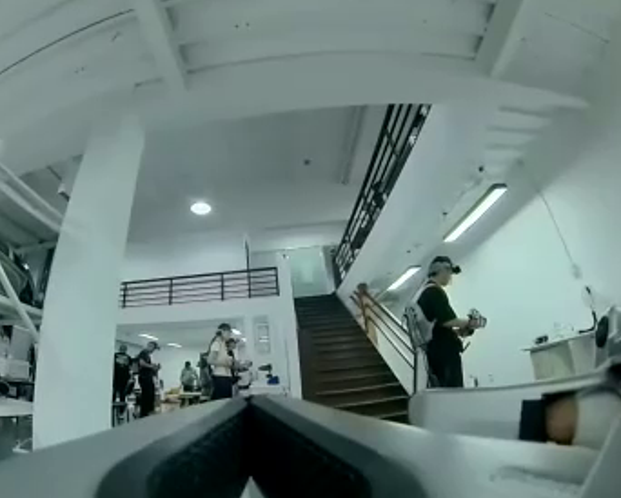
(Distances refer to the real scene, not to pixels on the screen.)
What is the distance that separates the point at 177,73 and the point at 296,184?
6010mm

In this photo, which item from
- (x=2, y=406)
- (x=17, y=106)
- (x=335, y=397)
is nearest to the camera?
(x=2, y=406)

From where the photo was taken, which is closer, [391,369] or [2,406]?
[2,406]

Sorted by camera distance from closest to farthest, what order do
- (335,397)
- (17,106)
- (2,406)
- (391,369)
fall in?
(2,406) → (17,106) → (335,397) → (391,369)

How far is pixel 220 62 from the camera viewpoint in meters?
1.473

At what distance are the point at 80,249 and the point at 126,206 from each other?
0.394 m

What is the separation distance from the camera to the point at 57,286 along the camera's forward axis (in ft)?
2.671

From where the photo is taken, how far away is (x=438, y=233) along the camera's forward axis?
4204mm

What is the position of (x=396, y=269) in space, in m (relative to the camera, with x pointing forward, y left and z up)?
(5.369, -1.668, -0.389)

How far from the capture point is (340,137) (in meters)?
6.048

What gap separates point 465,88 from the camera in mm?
1682

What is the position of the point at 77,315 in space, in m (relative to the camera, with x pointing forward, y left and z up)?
(0.798, 0.896, -0.258)

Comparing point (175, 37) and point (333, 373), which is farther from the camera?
point (333, 373)

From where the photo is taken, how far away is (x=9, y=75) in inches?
37.00

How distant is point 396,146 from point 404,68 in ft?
6.274

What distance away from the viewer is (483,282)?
3865 mm

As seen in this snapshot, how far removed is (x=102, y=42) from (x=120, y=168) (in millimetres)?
824

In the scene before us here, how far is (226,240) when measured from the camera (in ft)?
24.823

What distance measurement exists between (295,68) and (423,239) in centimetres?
344.9

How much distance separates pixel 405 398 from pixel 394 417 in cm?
36.1

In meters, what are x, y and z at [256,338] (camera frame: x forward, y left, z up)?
(6.138, 1.200, -2.121)

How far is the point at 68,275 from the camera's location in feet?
2.772

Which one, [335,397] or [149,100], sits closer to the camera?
[149,100]
